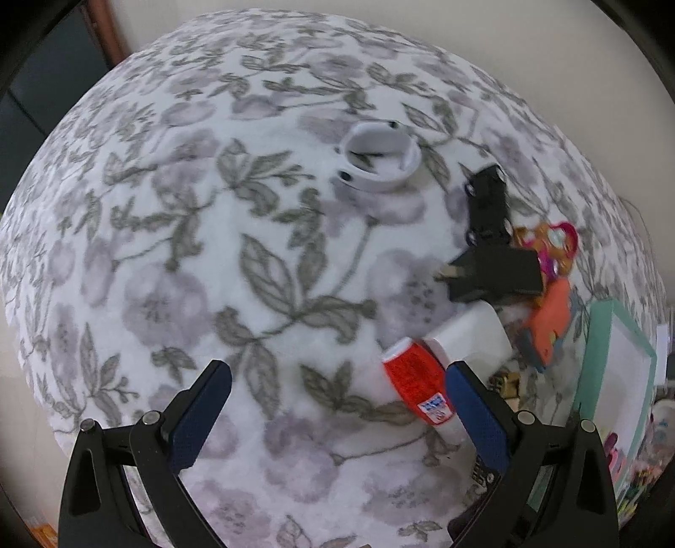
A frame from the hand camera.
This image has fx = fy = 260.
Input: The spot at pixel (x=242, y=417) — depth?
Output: Close to 13.0 centimeters.
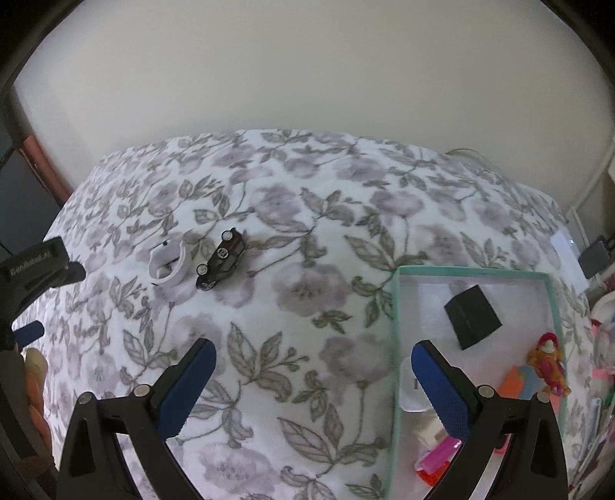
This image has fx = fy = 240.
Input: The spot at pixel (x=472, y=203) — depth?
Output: Close to 27.4 centimeters.
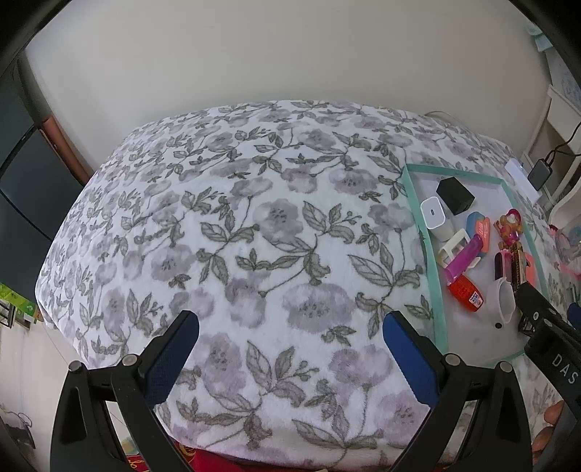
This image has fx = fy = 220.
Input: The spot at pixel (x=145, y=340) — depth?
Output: Close to 23.0 centimeters.
